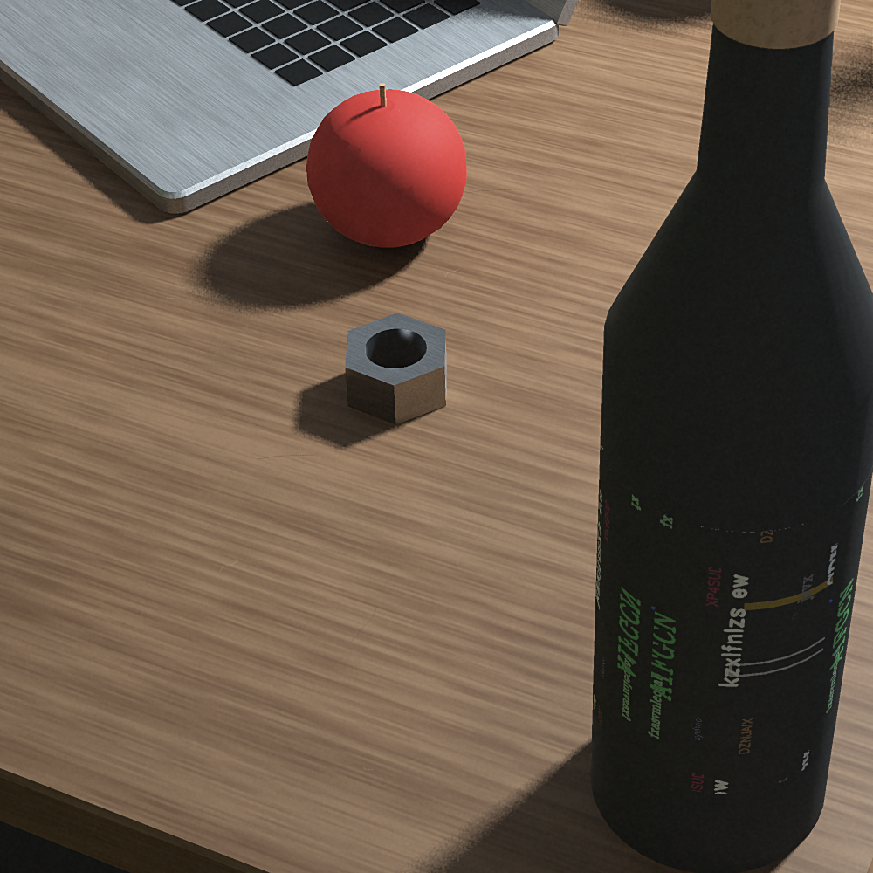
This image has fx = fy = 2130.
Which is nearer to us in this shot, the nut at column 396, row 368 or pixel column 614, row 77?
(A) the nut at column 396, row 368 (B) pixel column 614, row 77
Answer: (A) the nut at column 396, row 368
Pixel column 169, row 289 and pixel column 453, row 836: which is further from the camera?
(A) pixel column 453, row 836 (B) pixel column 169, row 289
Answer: (B) pixel column 169, row 289
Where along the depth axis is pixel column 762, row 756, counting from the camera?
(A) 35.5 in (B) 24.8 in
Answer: (B) 24.8 in
